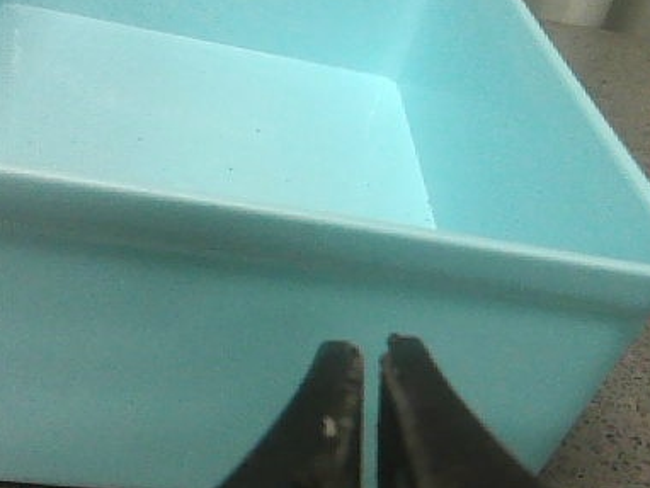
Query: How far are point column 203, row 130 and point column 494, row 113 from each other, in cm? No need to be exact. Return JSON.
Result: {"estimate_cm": 14}
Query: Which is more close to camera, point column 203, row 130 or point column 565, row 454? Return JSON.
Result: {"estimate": "point column 565, row 454"}
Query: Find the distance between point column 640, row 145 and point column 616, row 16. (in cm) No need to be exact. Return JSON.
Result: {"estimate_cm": 22}
